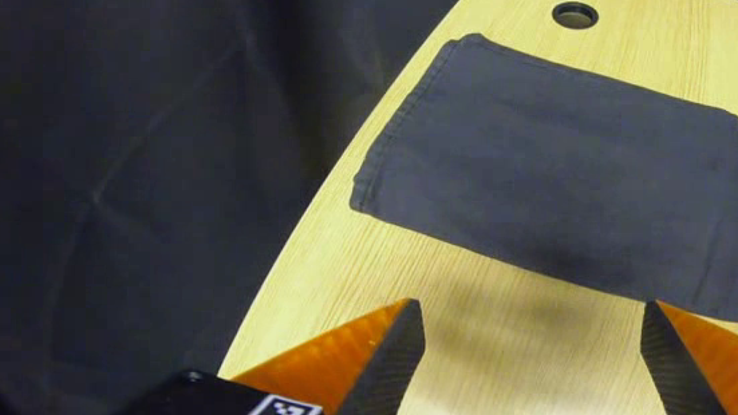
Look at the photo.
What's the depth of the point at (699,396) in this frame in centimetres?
6.9
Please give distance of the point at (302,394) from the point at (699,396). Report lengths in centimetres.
9.2
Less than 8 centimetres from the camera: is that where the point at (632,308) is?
No.
